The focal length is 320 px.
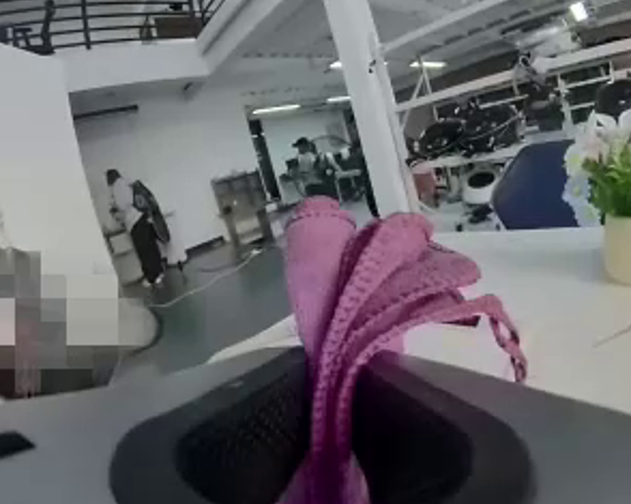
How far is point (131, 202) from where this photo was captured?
3.760 meters

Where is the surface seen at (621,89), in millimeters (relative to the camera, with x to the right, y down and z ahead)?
(1551, -752, 1092)

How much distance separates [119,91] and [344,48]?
3.106 meters

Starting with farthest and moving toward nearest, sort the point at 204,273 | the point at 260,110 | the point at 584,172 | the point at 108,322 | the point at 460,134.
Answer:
the point at 260,110 > the point at 204,273 > the point at 460,134 > the point at 584,172 > the point at 108,322

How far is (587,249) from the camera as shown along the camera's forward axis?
14.89 inches

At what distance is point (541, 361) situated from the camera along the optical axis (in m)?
0.249

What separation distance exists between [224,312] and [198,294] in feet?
2.300

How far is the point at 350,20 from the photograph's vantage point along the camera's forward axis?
183.4cm

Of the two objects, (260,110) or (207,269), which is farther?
(260,110)

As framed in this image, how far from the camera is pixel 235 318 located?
8.347ft

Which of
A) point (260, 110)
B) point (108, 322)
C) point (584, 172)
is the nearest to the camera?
point (108, 322)

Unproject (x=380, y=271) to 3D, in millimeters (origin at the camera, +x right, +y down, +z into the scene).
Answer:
(20, 6, 100)

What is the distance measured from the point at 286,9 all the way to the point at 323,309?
3.191 metres

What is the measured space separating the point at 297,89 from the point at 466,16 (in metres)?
4.226

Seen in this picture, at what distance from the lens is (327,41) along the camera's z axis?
386.9cm

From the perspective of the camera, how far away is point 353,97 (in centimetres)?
211.1

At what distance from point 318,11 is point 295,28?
46.4cm

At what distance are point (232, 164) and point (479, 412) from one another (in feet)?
17.919

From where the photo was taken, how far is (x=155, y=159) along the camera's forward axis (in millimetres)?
4374

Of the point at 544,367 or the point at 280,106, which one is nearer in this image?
the point at 544,367

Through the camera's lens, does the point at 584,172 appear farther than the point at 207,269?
No

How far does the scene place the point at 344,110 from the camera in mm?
5738

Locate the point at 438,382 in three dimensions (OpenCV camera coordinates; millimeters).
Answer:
(31, 35, 80)
